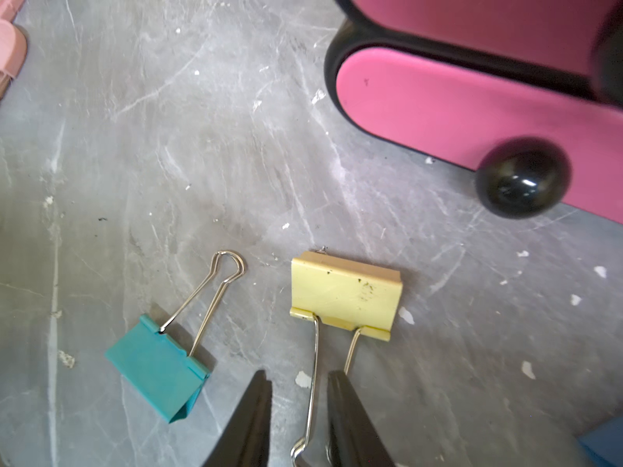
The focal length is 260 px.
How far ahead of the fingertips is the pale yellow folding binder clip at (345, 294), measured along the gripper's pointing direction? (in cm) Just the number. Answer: 4.0
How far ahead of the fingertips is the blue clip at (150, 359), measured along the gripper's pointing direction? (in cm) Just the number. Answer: 3.4
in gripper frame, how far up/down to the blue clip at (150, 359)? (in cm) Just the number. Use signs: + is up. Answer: -2.9
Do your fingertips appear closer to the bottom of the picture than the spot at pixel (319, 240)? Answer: yes
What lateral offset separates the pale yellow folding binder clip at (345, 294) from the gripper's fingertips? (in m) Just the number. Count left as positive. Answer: -0.024
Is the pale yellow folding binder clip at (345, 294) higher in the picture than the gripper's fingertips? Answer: yes
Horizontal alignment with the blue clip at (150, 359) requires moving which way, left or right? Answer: left
